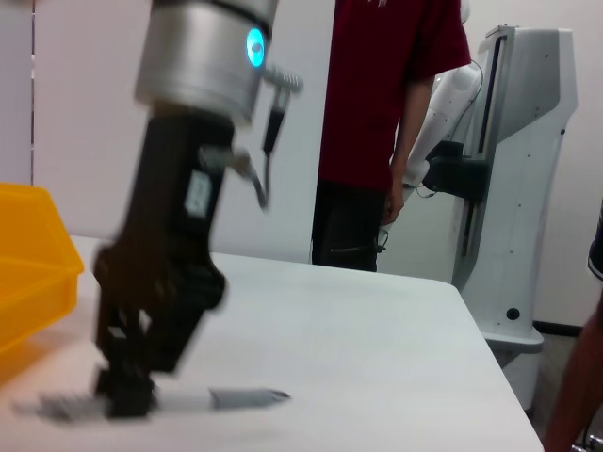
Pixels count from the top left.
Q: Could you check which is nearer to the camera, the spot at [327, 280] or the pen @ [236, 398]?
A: The pen @ [236, 398]
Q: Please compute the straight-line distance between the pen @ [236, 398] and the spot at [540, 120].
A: 1644 mm
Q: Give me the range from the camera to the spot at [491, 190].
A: 1844 mm
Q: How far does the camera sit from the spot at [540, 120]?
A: 1772 mm
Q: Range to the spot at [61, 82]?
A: 783 mm
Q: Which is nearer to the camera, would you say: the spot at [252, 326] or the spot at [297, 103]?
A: The spot at [252, 326]
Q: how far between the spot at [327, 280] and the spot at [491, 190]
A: 1289 mm
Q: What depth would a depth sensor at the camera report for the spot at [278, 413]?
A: 389 mm
